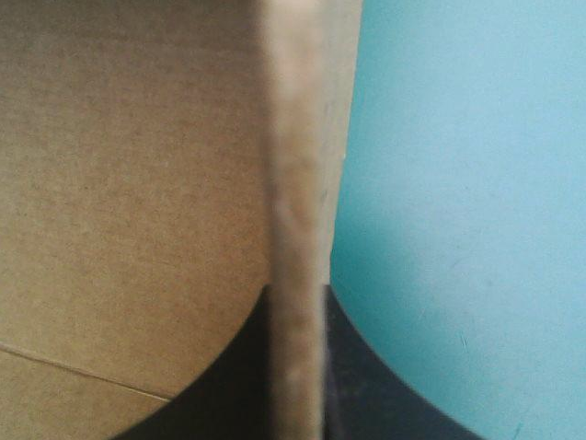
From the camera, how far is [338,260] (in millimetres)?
307

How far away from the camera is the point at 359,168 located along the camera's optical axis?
317 millimetres

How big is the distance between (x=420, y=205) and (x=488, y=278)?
0.060m

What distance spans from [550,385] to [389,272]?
4.19 inches

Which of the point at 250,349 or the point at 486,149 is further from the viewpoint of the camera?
the point at 486,149

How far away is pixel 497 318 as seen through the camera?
10.84 inches

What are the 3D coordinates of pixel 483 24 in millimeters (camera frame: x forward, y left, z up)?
(318, -134, 138)

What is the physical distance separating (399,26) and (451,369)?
0.790 feet

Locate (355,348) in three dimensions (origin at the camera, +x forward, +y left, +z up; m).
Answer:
(0.089, -0.012, -0.025)

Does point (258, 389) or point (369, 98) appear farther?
point (369, 98)

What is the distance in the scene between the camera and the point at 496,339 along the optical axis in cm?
27.3

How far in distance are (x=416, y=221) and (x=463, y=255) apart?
35mm

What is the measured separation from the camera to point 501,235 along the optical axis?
285 mm

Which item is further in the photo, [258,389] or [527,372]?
[527,372]

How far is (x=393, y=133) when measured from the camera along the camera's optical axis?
1.040 feet

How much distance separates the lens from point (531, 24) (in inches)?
12.19

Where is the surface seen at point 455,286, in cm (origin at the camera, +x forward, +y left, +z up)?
(28.5, -10.1, -4.1)

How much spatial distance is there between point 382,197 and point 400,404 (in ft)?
0.808

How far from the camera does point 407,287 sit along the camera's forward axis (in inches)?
11.51

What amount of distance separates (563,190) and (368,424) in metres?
0.270

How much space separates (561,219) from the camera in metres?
0.278
